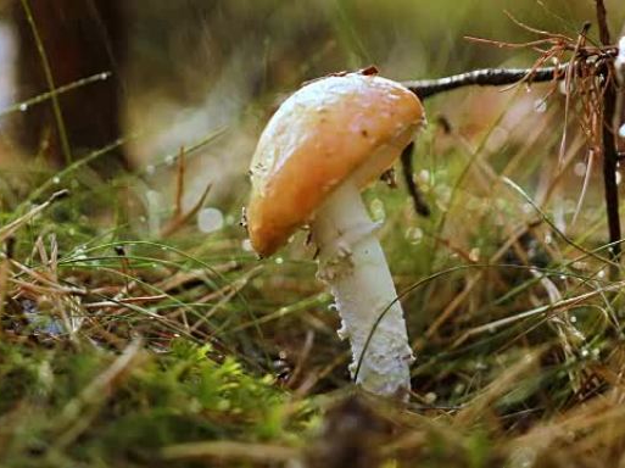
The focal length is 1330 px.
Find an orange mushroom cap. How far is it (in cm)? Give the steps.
Position in the image: (324, 149)
Opposite edges: (246, 219), (397, 83)
Size in the image = sqrt((397 - 246)**2 + (219 - 83)**2) = 203 px
Physical size ~ 6.0 cm
Depth = focal length * physical size / size in the image = 1330 * 6.0 / 203 = 39.3 cm
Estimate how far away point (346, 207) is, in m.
0.41
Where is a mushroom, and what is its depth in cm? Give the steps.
Position in the image: (334, 207)
Opposite edges: (319, 81), (370, 390)
Size in the image = sqrt((370 - 319)**2 + (390 - 81)**2) = 313 px
Physical size ~ 9.4 cm
Depth = focal length * physical size / size in the image = 1330 * 9.4 / 313 = 39.9 cm
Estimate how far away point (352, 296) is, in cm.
42.1
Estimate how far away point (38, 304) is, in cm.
41.4
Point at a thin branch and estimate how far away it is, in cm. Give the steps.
Position in the image: (485, 79)
Opposite edges: (405, 85), (568, 67)
Size in the image = sqrt((568 - 405)**2 + (85 - 67)**2) = 164 px
Physical size ~ 5.7 cm
Depth = focal length * physical size / size in the image = 1330 * 5.7 / 164 = 46.2 cm
